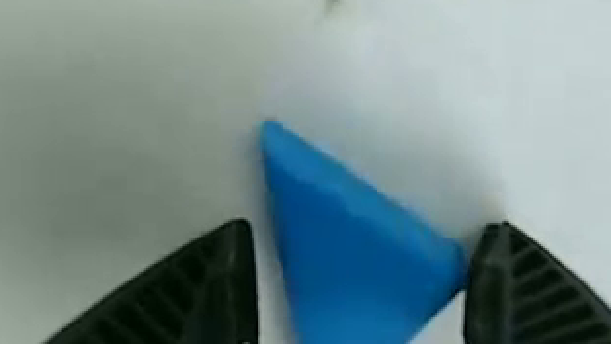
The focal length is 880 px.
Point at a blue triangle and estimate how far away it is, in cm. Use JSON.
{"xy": [352, 264], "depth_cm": 13.1}
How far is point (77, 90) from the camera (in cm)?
12.9
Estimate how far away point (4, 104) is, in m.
0.131
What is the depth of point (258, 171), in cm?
13.5
